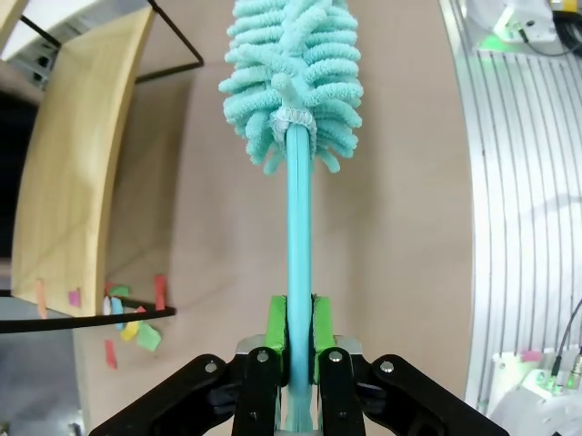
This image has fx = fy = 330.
Is the camera more than 320 millimetres away from the spot at pixel [354, 278]?

Yes.

Is the camera more than 79 millimetres away from the spot at pixel [285, 313]?

Yes.

Is the camera more than 900 millimetres away from the spot at pixel [40, 106]?

No.

Is the camera more than 1000 millimetres away from the spot at pixel [106, 374]?

No.

Is the camera more than 320 millimetres away from the spot at pixel [407, 86]?

Yes.

Is the camera more than 700 millimetres away from the spot at pixel [75, 221]?

No.

